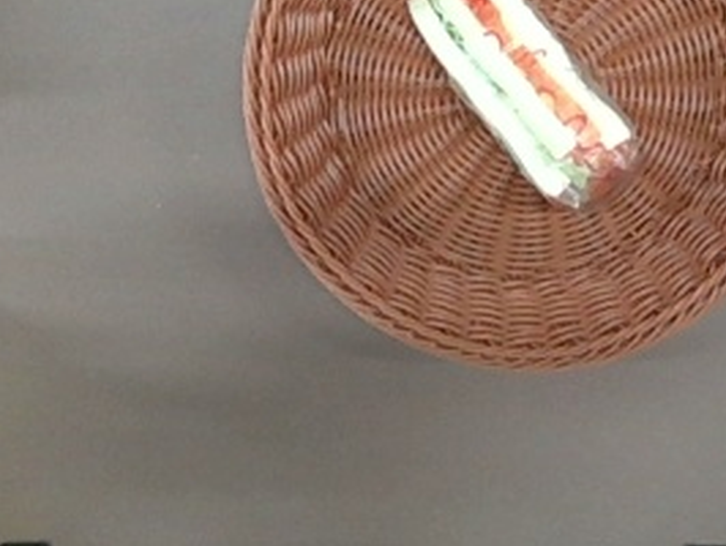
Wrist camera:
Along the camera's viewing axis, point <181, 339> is 644 mm out.
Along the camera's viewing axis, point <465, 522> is 657 mm out.
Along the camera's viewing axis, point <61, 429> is 669 mm out.
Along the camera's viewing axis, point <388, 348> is 631 mm out.
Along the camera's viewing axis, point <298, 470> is 660 mm out.
